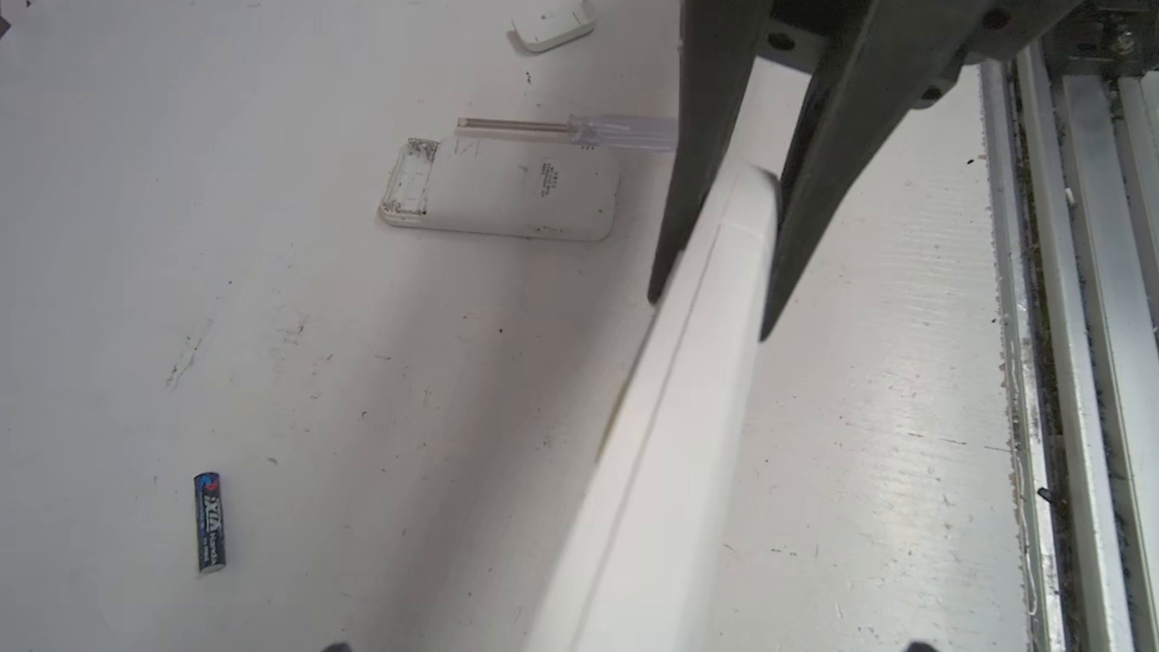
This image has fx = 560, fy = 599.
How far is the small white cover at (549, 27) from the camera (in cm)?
38.2
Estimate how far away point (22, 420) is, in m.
0.303
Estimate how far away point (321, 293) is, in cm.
31.7
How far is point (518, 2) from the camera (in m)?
0.402
